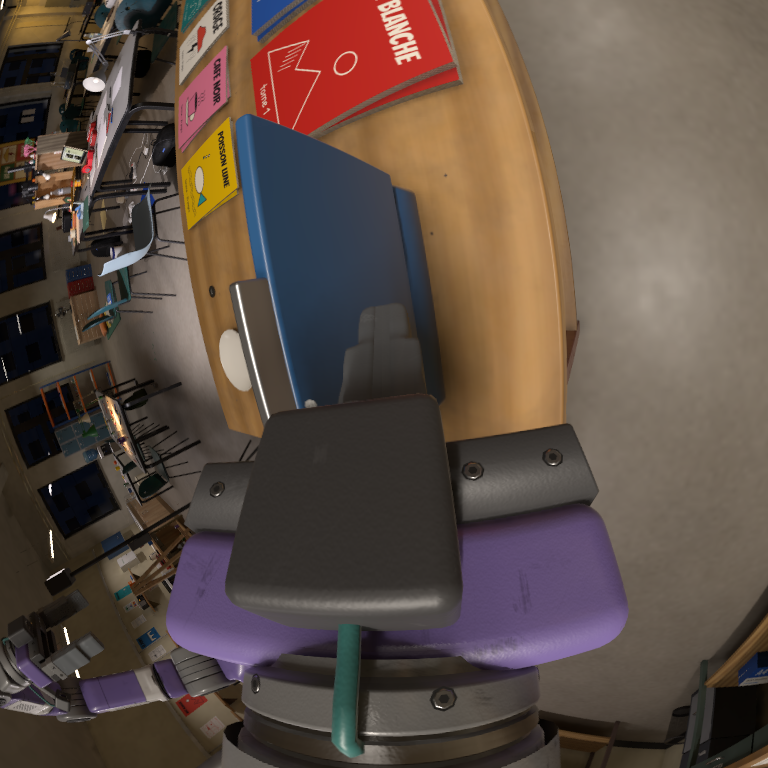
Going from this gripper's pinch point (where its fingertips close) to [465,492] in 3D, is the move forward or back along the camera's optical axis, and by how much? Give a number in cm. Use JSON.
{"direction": "back", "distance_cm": 9.2}

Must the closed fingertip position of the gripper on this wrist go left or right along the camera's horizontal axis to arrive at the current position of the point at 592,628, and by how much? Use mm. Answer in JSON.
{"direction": "right", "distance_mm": 33}

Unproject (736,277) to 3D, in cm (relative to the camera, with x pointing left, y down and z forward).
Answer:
(-111.3, -33.6, 62.1)

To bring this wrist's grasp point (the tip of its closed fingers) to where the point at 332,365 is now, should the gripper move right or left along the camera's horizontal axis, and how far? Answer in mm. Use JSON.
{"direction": "left", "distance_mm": 29}

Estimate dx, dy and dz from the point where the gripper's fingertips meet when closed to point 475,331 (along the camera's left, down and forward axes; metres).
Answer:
(-0.091, -0.029, 0.180)

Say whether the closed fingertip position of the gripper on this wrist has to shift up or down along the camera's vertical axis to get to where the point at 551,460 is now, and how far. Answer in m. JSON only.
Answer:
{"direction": "down", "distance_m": 0.041}

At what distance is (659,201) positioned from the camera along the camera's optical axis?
2.320ft

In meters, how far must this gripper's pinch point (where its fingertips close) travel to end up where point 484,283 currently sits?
0.198

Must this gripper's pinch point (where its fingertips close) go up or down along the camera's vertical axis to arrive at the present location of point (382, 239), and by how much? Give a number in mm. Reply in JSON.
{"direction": "up", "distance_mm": 83}

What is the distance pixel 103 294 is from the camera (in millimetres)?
4740

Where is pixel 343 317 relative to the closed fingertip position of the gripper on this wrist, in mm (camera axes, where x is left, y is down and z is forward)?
(25, -13, 35)

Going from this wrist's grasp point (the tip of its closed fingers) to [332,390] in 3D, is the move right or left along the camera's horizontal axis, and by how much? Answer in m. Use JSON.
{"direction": "left", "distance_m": 0.029}

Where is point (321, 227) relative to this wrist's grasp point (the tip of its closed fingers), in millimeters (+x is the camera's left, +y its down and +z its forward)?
(36, -61, 15)

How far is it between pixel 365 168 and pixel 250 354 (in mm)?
174

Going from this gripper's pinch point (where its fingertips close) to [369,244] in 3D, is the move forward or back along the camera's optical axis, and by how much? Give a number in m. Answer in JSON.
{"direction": "forward", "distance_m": 0.064}

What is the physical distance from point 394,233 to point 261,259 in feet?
0.505

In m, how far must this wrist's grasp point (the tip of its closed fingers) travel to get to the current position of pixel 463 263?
0.203

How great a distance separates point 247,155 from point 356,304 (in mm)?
109

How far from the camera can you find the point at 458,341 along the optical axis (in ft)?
1.151

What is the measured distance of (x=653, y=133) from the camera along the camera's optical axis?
62.0 cm
